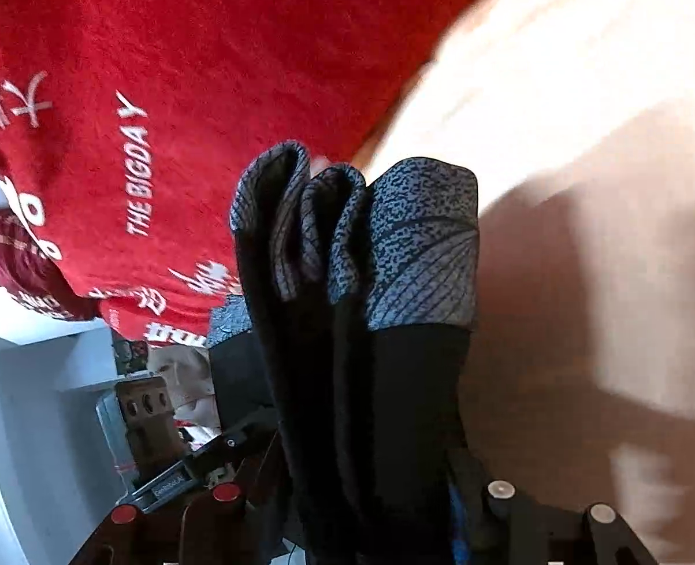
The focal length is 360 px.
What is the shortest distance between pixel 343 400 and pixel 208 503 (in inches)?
1.79

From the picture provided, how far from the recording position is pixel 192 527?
58 mm

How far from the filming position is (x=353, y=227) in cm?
10.4

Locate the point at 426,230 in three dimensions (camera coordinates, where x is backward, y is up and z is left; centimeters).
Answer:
(-9.6, 1.4, -2.1)

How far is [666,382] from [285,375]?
151 millimetres

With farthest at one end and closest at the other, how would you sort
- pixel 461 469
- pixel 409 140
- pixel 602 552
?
pixel 409 140, pixel 461 469, pixel 602 552

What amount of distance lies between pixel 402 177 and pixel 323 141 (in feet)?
0.82

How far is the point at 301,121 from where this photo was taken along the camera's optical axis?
0.980 ft

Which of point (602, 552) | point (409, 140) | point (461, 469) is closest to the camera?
point (602, 552)

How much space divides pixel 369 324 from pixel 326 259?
23mm

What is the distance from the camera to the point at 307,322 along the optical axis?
0.10 m

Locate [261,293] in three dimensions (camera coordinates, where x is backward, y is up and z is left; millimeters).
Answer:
(-98, -3, 24)

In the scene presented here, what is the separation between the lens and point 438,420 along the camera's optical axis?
3.64 inches

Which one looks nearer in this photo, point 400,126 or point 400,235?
point 400,235

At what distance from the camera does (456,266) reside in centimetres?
9.6

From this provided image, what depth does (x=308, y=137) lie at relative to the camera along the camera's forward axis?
1.046 feet

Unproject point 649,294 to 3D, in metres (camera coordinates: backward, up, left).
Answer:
(-0.112, 0.001, -0.126)

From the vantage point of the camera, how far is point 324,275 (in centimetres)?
10.3

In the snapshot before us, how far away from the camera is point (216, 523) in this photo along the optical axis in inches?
2.39

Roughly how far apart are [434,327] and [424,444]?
3.3 cm

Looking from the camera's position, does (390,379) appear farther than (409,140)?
No

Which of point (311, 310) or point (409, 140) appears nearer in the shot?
point (311, 310)
